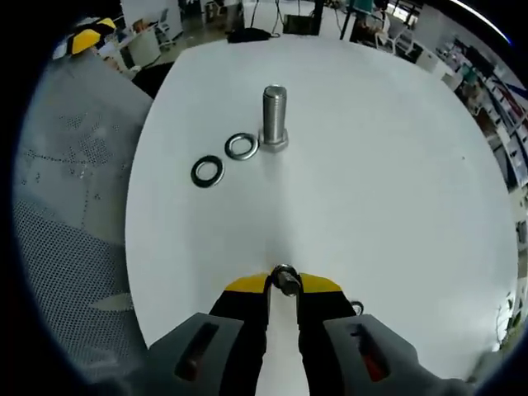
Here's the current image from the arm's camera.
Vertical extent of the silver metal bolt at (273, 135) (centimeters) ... 6.8
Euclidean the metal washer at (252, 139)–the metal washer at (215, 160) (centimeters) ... 4.5
